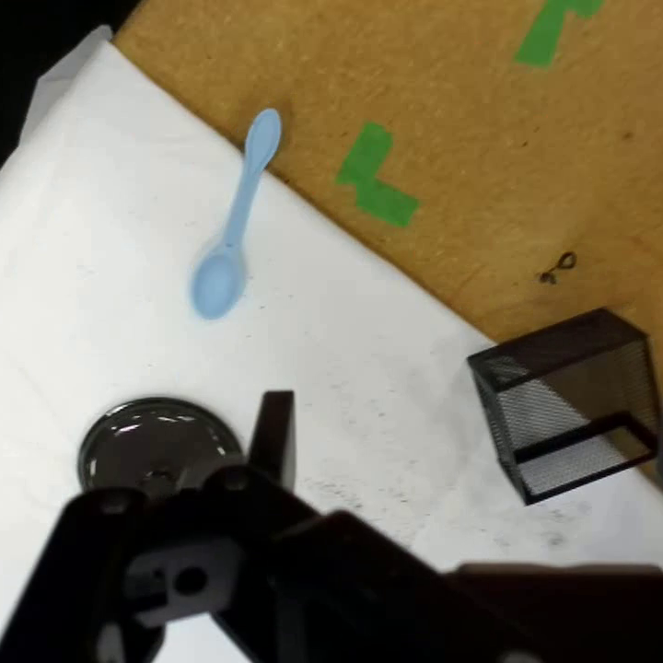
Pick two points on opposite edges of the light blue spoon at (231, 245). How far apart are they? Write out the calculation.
Real size ≈ 14.3 cm
Edge pixels: (204, 318), (280, 120)
Size in pixels = √((280 − 204)² + (318 − 120)²) = 212 px
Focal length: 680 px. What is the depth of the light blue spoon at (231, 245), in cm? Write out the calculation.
Distance from the camera = focal length × real size / size in pixels = 680 × 14.3 / 212 = 45.9 cm
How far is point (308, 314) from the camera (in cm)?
47.8
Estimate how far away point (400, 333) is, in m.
0.492
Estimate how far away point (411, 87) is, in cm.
43.3
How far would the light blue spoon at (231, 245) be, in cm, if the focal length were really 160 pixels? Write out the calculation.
Distance from the camera = focal length × real size / size in pixels = 160 × 14.3 / 212 = 10.8 cm
